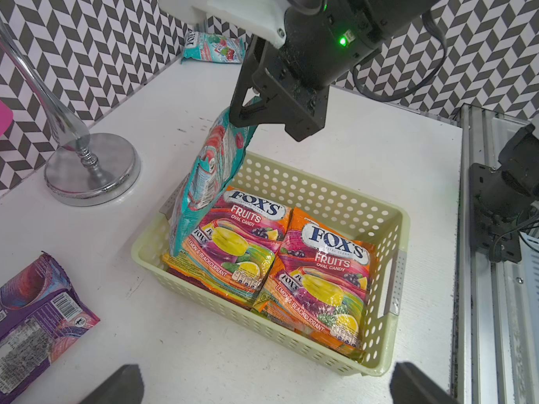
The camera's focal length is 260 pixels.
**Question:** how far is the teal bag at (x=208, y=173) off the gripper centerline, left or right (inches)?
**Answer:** Estimate: 1.5 in left.

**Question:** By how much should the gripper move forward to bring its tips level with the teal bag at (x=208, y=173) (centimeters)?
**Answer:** 16.7 cm forward.

